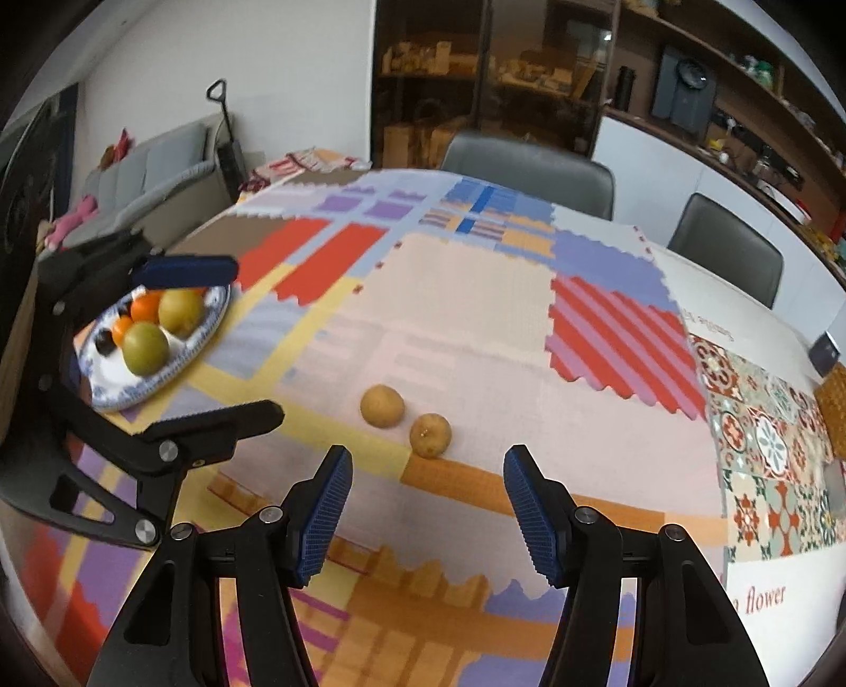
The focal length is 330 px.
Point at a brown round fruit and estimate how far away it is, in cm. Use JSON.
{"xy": [383, 406], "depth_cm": 20.1}
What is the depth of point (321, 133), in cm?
135.4
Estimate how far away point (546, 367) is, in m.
0.261
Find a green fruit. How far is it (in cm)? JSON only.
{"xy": [180, 308], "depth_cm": 22.8}
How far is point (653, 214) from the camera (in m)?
0.830
